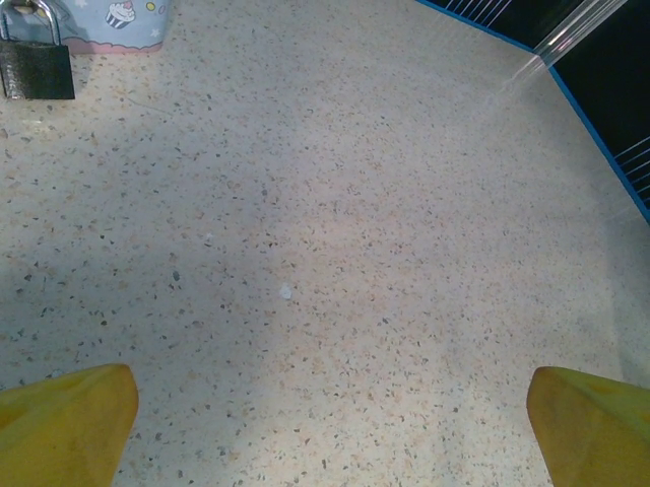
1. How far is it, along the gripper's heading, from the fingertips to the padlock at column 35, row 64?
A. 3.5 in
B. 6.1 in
B.
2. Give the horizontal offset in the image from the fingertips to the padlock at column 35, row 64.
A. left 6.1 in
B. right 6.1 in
A.
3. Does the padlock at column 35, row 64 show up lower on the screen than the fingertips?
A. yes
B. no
B.
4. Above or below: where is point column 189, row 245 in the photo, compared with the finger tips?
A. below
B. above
B.
